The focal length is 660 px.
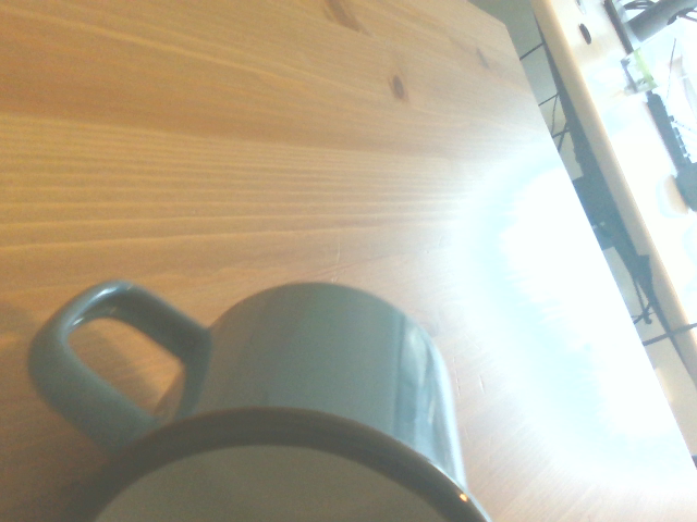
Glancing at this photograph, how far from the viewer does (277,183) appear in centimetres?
28.8

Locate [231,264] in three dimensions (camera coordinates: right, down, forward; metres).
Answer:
(-0.043, -0.002, 0.249)

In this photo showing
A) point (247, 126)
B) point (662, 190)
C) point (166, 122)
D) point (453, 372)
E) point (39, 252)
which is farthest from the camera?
point (662, 190)

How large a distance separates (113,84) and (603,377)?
1.431ft

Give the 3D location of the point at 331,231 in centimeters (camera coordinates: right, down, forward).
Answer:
(-0.6, -1.8, 30.8)

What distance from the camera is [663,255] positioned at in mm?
932

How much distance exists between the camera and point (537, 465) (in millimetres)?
381

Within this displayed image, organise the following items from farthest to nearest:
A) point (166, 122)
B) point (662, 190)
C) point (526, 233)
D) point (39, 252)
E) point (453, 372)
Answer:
point (662, 190), point (526, 233), point (453, 372), point (166, 122), point (39, 252)

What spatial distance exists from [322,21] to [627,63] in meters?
1.089

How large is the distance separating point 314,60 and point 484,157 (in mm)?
198

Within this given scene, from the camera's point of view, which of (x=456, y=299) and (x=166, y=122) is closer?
(x=166, y=122)

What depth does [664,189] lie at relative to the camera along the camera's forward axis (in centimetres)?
112.9

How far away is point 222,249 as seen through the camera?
0.248m

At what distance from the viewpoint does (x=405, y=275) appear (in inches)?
13.63

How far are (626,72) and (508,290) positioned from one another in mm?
1011

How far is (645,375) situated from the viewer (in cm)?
61.9

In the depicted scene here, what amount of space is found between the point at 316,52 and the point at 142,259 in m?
0.187

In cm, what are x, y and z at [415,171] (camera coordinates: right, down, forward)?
(4.3, -6.0, 40.1)

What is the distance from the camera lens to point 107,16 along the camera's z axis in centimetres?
24.3

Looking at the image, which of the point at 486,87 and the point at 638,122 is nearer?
the point at 486,87

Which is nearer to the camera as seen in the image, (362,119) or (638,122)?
(362,119)

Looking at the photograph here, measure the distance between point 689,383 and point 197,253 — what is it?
88.2 centimetres

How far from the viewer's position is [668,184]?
1.177 metres
